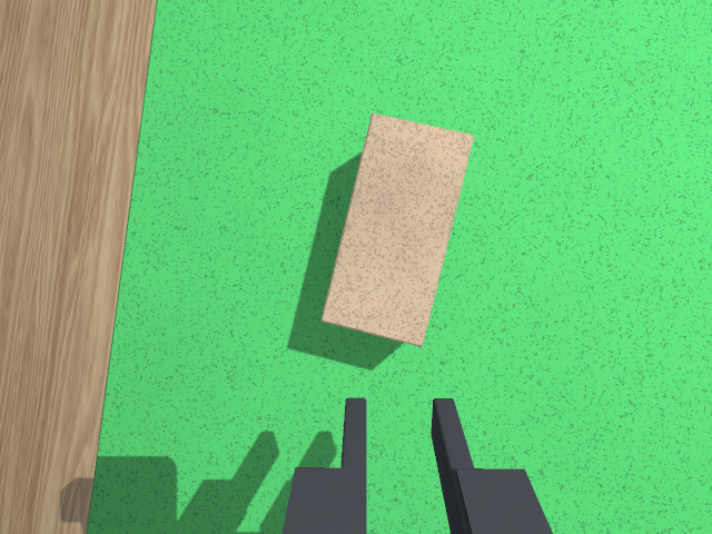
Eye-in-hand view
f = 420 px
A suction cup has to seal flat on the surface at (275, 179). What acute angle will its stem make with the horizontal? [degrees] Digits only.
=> 90
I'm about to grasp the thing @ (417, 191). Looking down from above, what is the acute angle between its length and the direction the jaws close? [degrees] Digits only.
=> 76
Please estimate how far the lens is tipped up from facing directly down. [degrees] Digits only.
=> 4
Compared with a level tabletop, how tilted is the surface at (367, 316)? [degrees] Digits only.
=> 0
